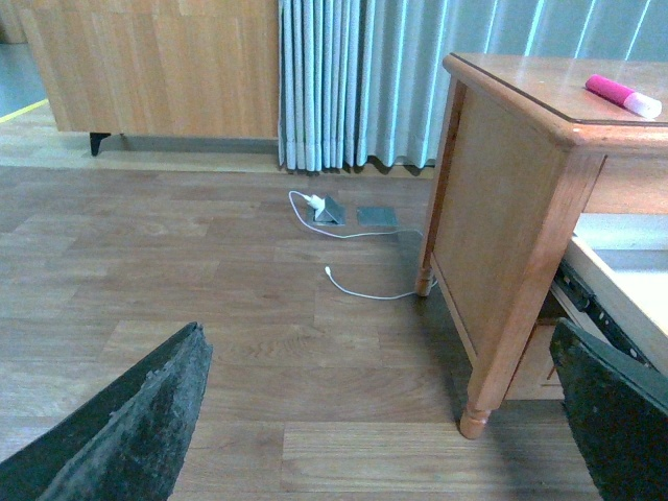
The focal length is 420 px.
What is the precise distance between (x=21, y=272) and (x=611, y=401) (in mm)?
1234

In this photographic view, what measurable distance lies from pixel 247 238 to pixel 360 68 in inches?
27.86

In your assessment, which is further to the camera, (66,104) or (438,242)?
(66,104)

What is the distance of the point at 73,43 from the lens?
1.390 meters

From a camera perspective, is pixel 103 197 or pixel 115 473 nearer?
pixel 115 473

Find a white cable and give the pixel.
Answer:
[359, 294]

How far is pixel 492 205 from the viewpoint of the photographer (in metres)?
0.566

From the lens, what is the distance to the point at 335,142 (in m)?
1.536

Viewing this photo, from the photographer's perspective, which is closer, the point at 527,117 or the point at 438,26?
the point at 527,117

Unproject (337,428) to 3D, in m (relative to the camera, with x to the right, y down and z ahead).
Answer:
(0.007, 0.284, 0.687)

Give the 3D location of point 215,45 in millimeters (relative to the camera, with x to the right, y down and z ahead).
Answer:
(-395, -707, 1384)

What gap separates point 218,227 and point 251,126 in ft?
1.713

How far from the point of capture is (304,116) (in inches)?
56.74

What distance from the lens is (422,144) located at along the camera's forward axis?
5.083 ft

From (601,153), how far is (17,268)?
1214mm

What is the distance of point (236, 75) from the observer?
4.727ft

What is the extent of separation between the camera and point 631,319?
1.198ft

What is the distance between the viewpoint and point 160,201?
1333mm
